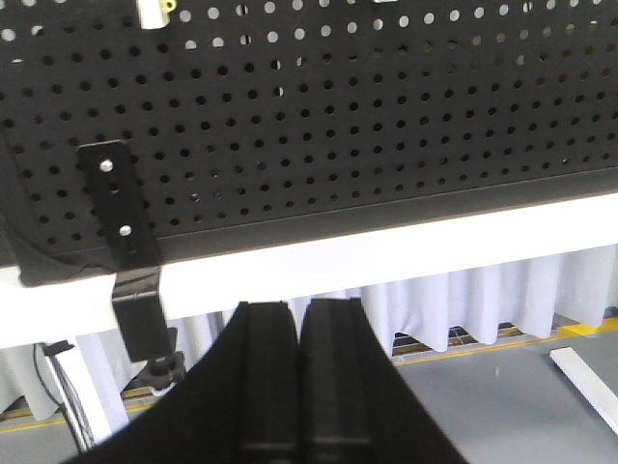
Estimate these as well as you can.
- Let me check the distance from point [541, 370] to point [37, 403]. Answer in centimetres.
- Around 128.5 centimetres.
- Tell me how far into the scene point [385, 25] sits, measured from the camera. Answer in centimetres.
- Around 28.1 centimetres.
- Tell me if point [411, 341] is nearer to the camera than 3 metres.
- Yes
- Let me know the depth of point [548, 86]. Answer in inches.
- 12.4 inches, roughly.
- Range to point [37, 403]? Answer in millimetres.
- Its depth is about 1142 millimetres.
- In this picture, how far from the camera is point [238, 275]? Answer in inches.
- Looks like 12.8 inches.
